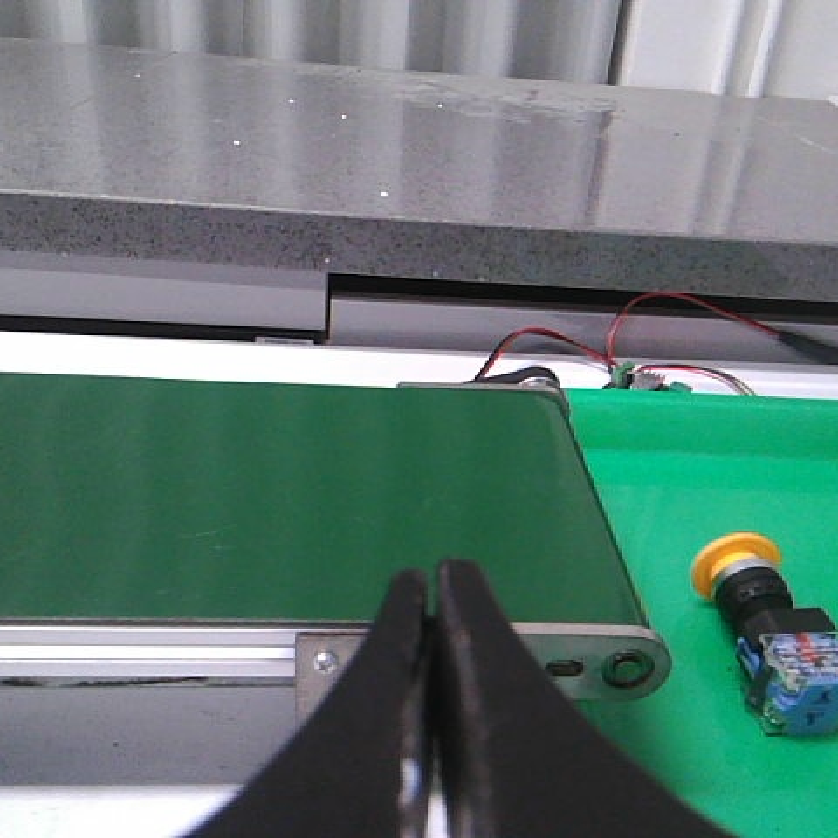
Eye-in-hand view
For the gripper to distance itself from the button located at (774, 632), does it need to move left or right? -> left
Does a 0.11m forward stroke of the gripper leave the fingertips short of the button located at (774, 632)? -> yes
